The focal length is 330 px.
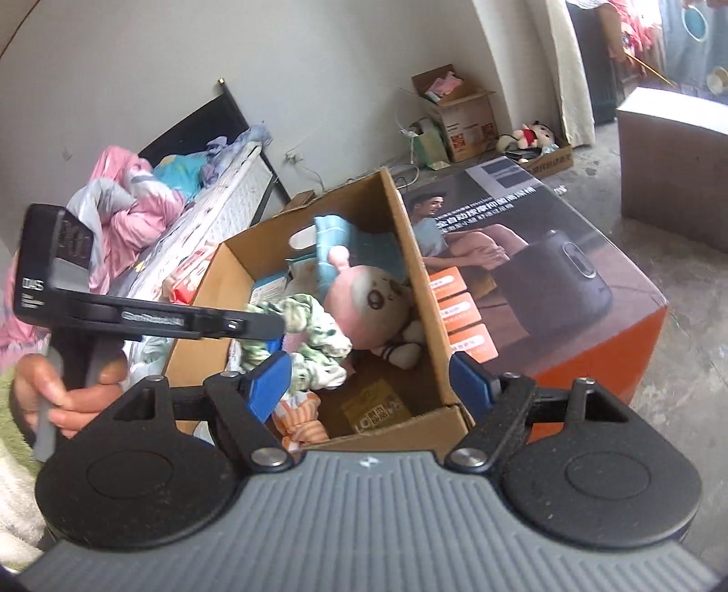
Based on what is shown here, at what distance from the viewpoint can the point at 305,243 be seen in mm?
538

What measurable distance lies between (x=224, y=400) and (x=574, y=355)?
1.181ft

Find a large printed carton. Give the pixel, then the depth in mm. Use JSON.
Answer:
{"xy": [537, 282], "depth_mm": 421}

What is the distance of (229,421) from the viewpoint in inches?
2.62

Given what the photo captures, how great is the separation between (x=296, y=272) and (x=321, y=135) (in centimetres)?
172.0

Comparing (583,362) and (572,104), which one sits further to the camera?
(572,104)

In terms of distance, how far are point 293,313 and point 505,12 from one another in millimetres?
1606

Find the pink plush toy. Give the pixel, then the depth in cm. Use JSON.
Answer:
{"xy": [364, 304], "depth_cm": 33.5}

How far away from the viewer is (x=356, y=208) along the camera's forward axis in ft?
1.67

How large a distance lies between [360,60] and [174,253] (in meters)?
1.54

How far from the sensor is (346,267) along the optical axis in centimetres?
38.3

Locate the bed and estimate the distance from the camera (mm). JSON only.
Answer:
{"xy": [214, 218], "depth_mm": 1174}

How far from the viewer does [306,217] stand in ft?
1.69

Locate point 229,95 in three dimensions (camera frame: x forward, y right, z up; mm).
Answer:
(1723, -853, 1102)

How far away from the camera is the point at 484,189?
2.129 feet

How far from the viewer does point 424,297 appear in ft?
0.81

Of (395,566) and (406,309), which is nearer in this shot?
(395,566)

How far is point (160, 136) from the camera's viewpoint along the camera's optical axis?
1.78m

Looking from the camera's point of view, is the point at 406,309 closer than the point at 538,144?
Yes

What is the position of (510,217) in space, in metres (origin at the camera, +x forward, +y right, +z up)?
(0.548, 0.240, 0.105)
